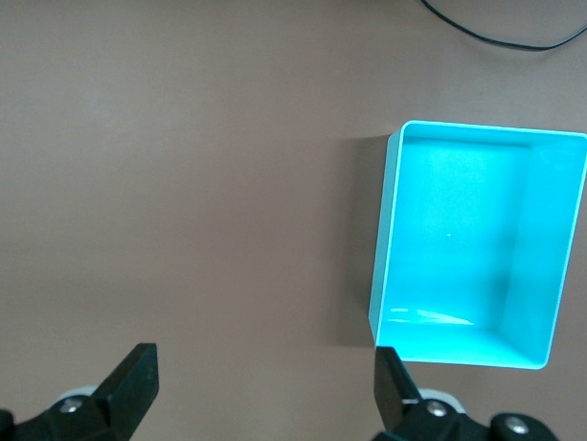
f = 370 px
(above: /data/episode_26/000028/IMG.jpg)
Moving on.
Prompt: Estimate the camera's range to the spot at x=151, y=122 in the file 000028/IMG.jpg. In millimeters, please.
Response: 544 mm

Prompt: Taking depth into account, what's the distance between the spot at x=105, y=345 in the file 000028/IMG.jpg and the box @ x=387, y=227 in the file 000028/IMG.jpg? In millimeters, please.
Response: 489 mm

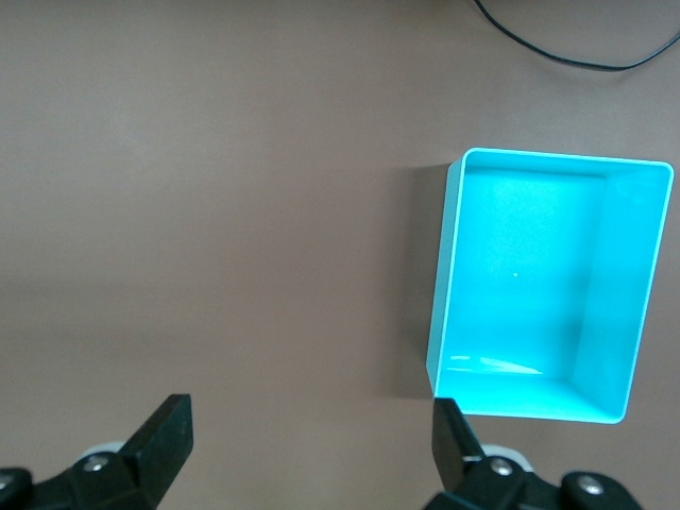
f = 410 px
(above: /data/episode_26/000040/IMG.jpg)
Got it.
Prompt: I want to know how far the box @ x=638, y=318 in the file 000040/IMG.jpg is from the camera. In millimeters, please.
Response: 496 mm

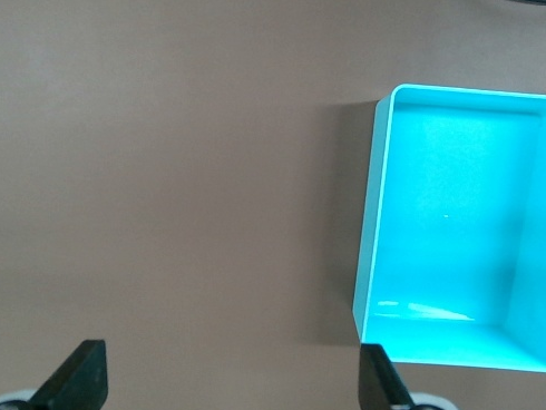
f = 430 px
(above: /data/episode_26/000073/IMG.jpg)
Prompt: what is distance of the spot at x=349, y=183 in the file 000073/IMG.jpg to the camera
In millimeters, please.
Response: 574 mm

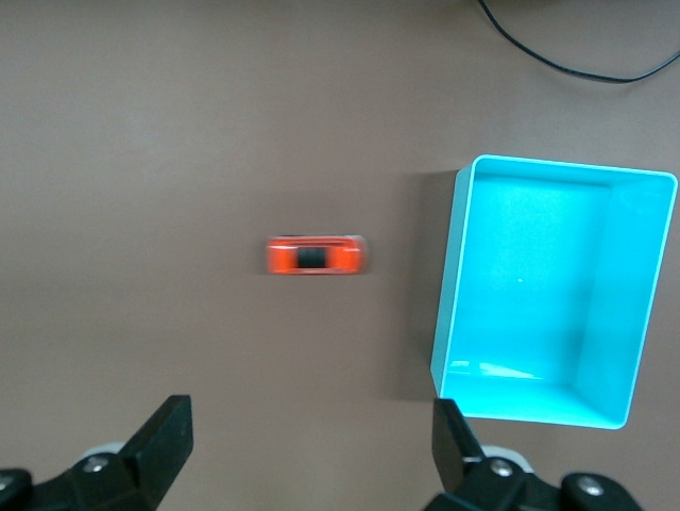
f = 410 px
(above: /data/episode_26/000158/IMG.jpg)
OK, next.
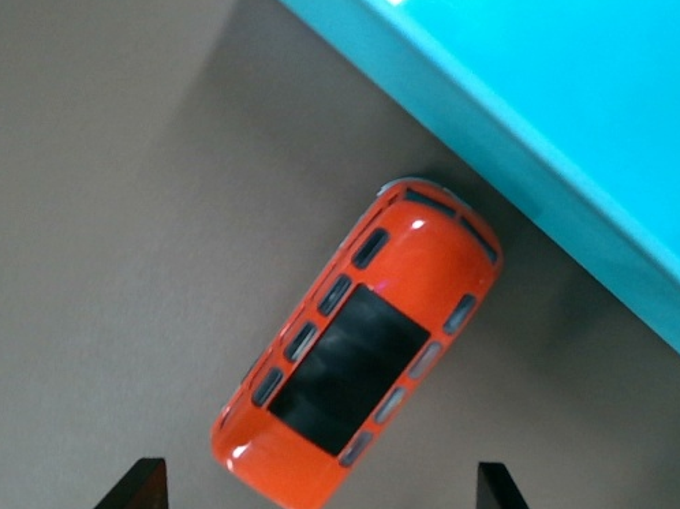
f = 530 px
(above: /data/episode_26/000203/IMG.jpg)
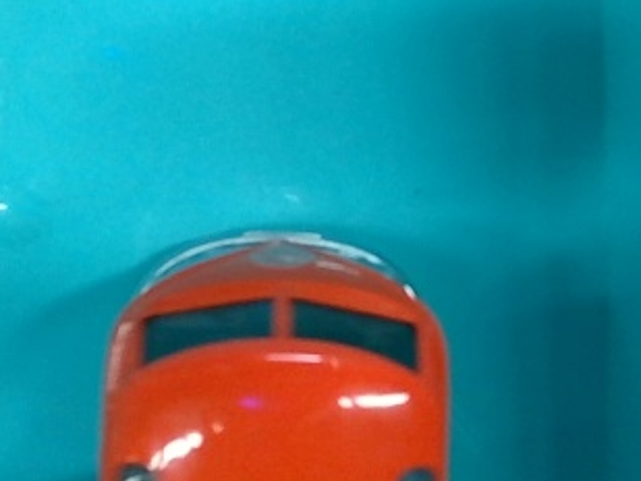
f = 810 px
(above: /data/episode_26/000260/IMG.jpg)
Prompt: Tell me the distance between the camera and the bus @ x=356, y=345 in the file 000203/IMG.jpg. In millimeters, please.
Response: 154 mm

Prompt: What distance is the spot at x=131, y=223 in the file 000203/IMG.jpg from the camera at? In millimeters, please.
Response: 210 mm

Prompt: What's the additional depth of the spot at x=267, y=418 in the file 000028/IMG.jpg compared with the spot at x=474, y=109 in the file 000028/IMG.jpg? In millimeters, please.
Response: 85 mm

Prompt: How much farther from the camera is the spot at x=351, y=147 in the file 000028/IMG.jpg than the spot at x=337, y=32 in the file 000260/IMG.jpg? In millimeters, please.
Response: 415 mm

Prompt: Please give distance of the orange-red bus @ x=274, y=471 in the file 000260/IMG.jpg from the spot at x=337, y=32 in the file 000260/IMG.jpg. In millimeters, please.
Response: 76 mm

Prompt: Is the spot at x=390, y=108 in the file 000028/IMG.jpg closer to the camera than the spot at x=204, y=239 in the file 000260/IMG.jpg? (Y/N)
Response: N

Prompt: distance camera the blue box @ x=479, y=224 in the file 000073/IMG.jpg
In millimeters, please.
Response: 591 mm

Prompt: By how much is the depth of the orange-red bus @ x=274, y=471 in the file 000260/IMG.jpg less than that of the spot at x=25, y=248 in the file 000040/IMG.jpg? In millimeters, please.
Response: 471 mm

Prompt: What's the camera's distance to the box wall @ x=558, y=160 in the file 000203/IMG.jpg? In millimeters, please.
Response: 109 mm

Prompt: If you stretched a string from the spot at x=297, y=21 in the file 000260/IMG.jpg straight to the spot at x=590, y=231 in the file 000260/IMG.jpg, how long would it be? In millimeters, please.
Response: 70 mm

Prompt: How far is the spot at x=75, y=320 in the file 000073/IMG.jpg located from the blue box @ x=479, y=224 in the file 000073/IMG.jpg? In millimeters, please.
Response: 575 mm

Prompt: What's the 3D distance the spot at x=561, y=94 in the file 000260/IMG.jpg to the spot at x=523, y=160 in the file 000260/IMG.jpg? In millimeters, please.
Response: 14 mm

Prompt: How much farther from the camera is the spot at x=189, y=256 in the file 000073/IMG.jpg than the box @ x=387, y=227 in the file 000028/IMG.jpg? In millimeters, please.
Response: 88 mm

